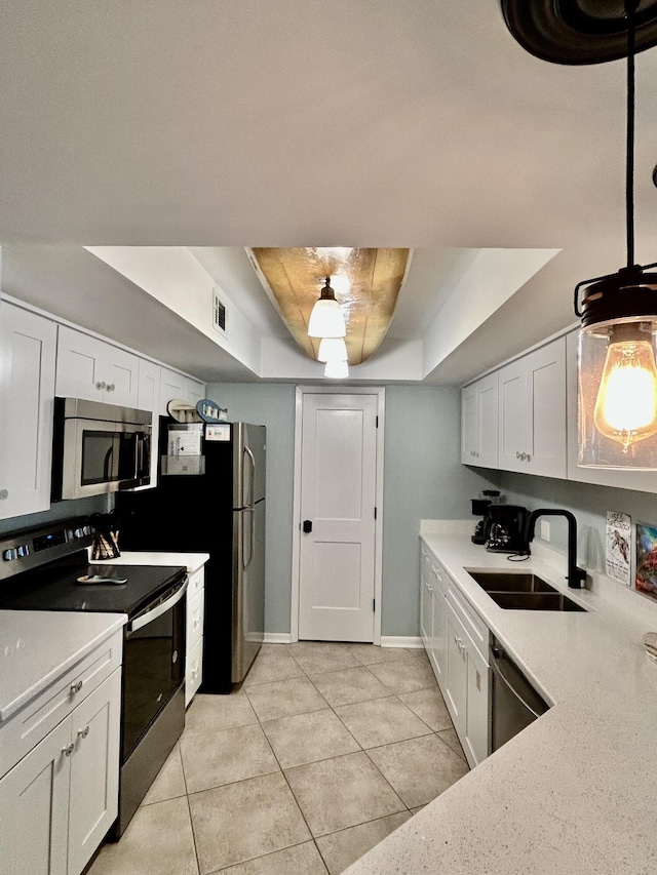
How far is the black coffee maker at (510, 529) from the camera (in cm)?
329.1
